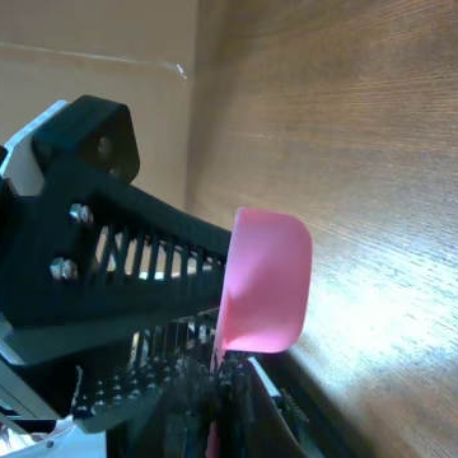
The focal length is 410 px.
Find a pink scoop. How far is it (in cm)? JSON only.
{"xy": [266, 291], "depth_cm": 10.3}
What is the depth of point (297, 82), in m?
0.398
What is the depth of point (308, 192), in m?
0.377
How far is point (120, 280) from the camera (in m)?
0.122
